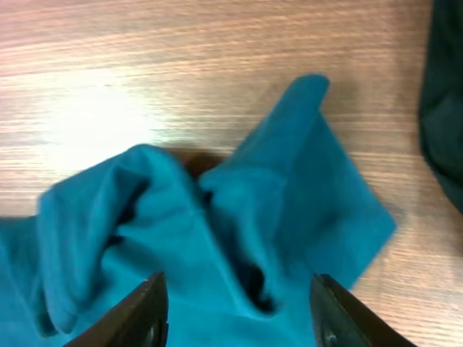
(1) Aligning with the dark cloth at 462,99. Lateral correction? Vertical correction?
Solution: Roughly 12.3 centimetres to the right and 3.6 centimetres up.
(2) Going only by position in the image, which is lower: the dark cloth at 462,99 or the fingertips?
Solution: The fingertips are lower in the image.
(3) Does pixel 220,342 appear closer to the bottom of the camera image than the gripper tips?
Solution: Yes.
